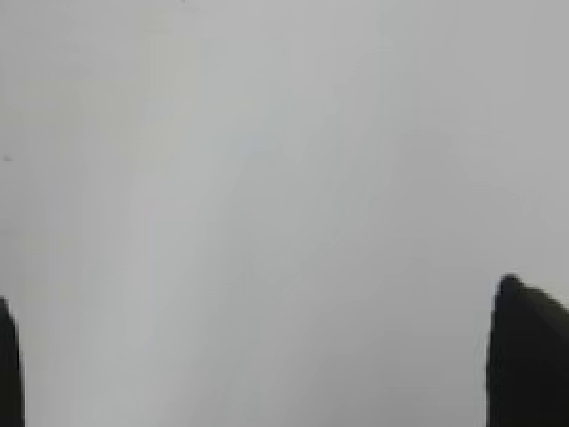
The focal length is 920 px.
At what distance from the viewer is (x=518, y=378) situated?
0.362 ft

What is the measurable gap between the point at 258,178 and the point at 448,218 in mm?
81

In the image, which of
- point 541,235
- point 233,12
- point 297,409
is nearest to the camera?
point 297,409

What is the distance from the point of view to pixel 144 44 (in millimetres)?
424

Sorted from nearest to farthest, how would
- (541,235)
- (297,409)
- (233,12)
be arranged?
(297,409) < (541,235) < (233,12)

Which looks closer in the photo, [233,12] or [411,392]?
[411,392]

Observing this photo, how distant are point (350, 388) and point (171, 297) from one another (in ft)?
0.247

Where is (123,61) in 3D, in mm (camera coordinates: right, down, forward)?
(-73, -69, 418)

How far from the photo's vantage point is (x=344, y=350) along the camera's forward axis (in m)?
0.350

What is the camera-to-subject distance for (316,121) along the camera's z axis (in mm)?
409

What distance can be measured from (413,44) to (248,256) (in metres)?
0.143

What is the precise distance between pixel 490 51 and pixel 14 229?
23.4 cm

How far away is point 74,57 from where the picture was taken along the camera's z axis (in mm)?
416

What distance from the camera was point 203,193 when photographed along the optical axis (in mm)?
382

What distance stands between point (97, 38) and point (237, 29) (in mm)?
66

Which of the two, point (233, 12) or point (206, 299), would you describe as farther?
point (233, 12)

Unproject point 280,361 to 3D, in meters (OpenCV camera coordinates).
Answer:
(-0.001, 0.054, 0.345)

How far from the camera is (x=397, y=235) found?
0.380 meters

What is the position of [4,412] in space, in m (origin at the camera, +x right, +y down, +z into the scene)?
(-0.033, 0.023, 0.110)

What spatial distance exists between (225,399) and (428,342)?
7.9cm

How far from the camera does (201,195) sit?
382 millimetres

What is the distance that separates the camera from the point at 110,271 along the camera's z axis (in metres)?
0.359

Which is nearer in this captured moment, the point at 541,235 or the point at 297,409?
the point at 297,409
